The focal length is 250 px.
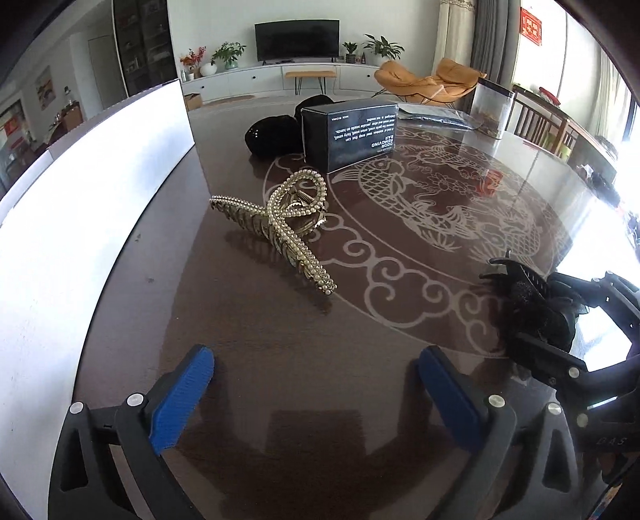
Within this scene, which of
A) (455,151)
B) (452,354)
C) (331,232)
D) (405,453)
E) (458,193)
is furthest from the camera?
(455,151)

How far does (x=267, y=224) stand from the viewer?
137 millimetres

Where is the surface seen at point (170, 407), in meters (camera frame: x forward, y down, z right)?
(0.066, 0.045, -0.050)

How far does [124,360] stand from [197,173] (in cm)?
19.4

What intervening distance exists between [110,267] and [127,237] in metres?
0.034

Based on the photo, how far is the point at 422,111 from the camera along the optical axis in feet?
1.115

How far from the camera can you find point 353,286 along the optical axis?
13.9 centimetres

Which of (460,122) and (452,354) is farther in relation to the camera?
(460,122)

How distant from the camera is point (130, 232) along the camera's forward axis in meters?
0.170

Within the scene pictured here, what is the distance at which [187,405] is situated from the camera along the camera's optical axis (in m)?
0.078

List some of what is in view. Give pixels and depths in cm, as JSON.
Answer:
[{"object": "box", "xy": [352, 132], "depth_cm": 18.8}, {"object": "table", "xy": [280, 380], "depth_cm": 10.8}, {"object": "gold hair clip", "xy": [280, 224], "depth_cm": 13.2}]

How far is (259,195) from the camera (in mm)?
191

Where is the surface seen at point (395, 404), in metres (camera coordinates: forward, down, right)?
(0.100, 0.060, 0.038)

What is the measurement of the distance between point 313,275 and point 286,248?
0.022 meters

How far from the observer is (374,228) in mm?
167

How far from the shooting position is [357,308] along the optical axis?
0.130m

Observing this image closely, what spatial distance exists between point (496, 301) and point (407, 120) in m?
0.334

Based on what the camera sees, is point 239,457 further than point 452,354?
No
